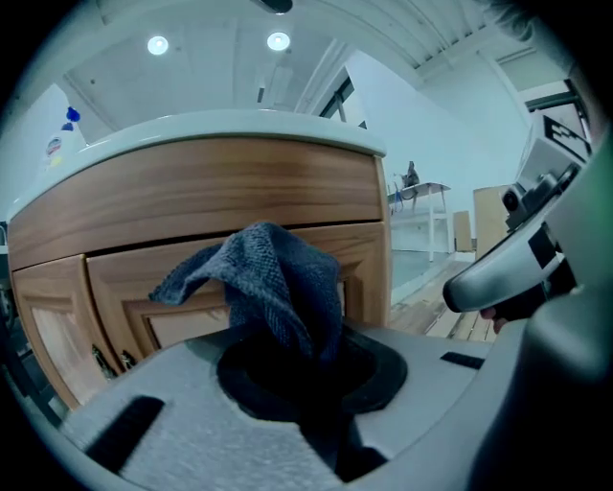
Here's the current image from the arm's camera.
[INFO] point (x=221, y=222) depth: 8.6 centimetres
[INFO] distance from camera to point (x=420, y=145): 149.9 centimetres
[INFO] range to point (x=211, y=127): 7.5 centimetres
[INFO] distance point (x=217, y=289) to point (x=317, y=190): 10.3 centimetres
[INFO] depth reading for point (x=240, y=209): 9.1 centimetres
